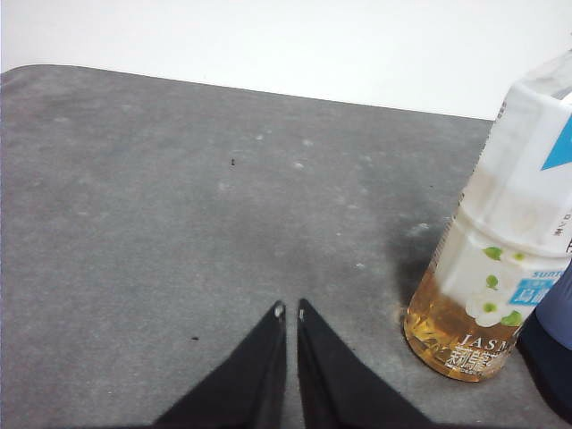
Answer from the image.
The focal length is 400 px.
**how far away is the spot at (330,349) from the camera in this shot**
Around 0.091m

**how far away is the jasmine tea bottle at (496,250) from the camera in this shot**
Around 0.206m

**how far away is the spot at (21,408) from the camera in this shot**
Around 0.203m

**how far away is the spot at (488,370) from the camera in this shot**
Around 0.246m

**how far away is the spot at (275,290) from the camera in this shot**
Around 0.297m

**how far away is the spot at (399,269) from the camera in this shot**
Around 0.339m

